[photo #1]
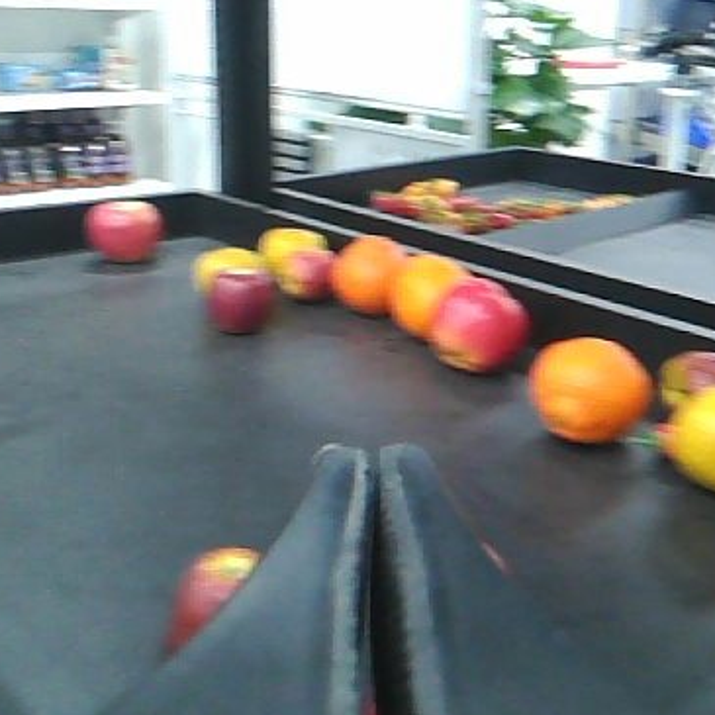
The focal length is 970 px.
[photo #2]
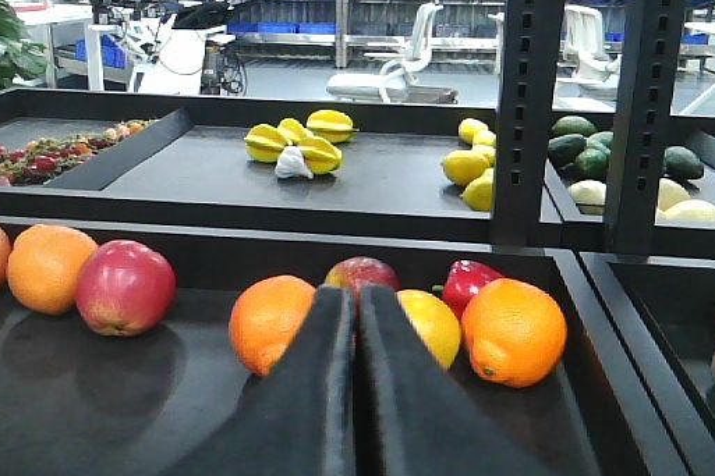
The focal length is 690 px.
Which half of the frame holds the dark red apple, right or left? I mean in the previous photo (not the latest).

right

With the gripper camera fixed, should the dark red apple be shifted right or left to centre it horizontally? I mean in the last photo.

right

